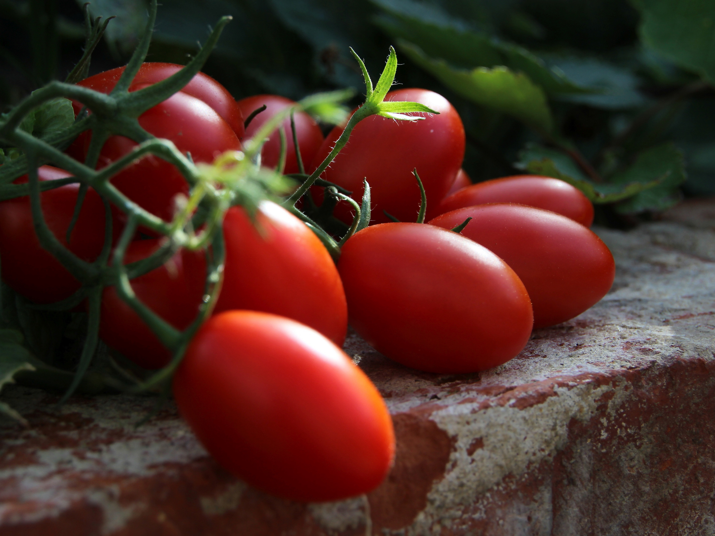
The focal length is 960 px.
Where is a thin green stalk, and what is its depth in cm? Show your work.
Position in the image: (87, 341)
Opposite edges: (63, 404), (102, 286)
Size in the image = √((102 − 63)² + (404 − 286)²) = 124 px
Real size ≈ 3.2 cm
Distance from the camera = focal length × real size ÷ size in the image = 960 × 3.2 ÷ 124 = 24.8 cm
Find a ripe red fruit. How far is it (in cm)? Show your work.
Position in the image: (284, 408)
Opposite edges: (190, 343), (385, 475)
Size in the image = √((385 − 190)² + (475 − 343)²) = 235 px
Real size ≈ 5.5 cm
Distance from the camera = focal length × real size ÷ size in the image = 960 × 5.5 ÷ 235 = 22.5 cm
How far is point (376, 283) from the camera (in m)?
0.281
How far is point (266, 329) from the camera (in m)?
0.228
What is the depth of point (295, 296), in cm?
24.9
